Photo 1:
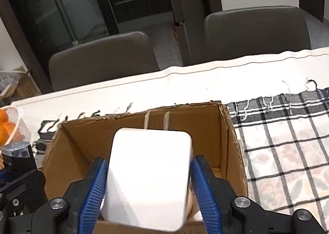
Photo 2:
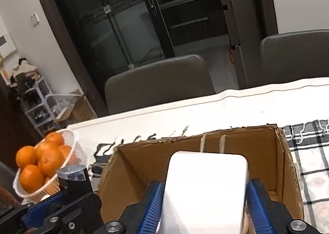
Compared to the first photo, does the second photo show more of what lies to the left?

Yes.

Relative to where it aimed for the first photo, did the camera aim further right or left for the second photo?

Left.

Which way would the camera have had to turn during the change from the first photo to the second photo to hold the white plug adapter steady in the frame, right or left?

Right.

